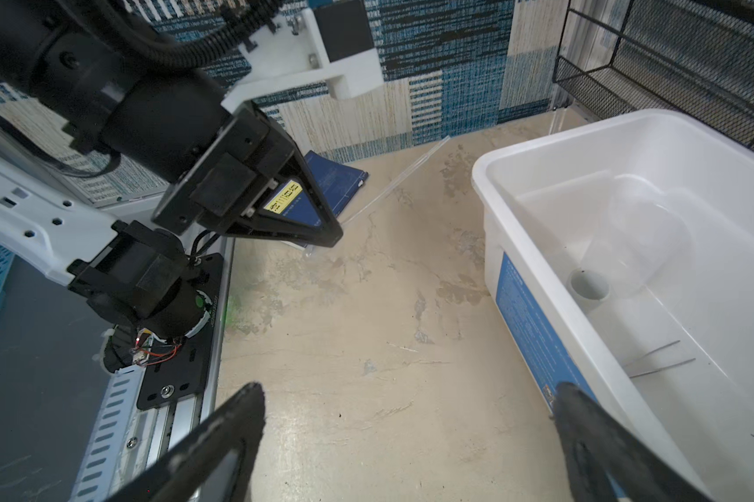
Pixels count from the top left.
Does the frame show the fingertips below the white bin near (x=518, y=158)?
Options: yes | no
yes
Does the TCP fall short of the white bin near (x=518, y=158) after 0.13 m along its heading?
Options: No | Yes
Yes
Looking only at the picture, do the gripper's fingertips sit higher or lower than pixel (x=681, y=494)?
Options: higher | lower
higher
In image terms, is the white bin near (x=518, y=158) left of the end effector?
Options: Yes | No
No
